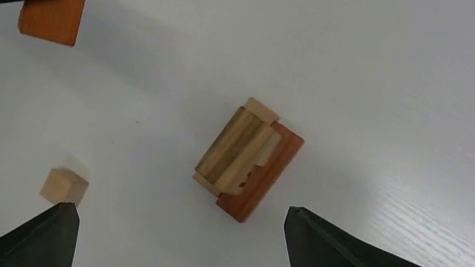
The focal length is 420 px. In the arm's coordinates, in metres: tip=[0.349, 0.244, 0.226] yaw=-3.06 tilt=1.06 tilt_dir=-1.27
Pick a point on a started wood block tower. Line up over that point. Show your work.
Started wood block tower: at (253, 150)
Spot straight below the gripper: (279, 219)
Offset right in the picture: about -0.006 m
Offset up in the picture: about 0.050 m
Picture right, in the arm's axes = (cos(yaw), sin(yaw)) = (cos(-3.06), sin(-3.06)) = (-0.997, -0.082)
Picture up, in the arm's axes = (-sin(yaw), cos(yaw)) = (0.082, -0.997)
Move = offset right * picture right + offset up * picture up = -0.006 * (-0.997, -0.082) + 0.050 * (0.082, -0.997) = (0.010, -0.049) m
New position = tip + move = (0.349, 0.244) + (0.010, -0.049) = (0.359, 0.195) m
Distance to move = sqrt(0.010^2 + (-0.049)^2) = 0.050 m
Lined up before moving (within 0.02 m)? 0.050 >= 0.02, so no
